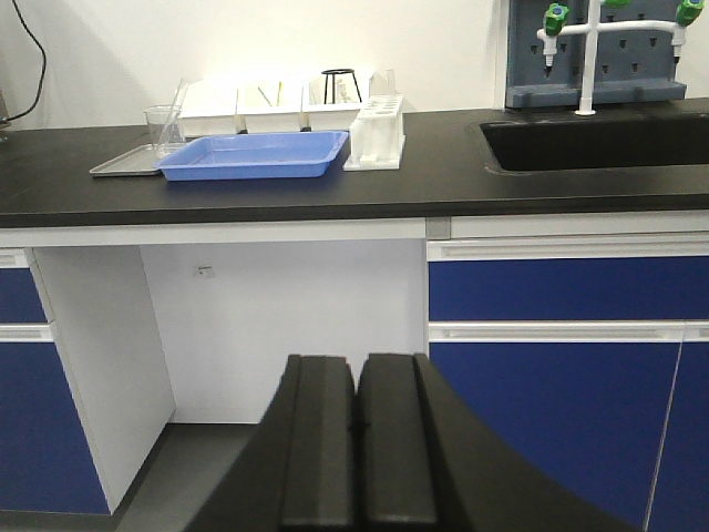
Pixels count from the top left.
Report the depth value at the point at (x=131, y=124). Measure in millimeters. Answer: 1570 mm
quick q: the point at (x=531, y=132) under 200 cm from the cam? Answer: yes
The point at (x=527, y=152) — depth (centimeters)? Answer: 126 cm
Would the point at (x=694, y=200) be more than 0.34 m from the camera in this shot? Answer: yes
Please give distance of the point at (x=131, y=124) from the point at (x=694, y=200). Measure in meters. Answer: 1.40 m
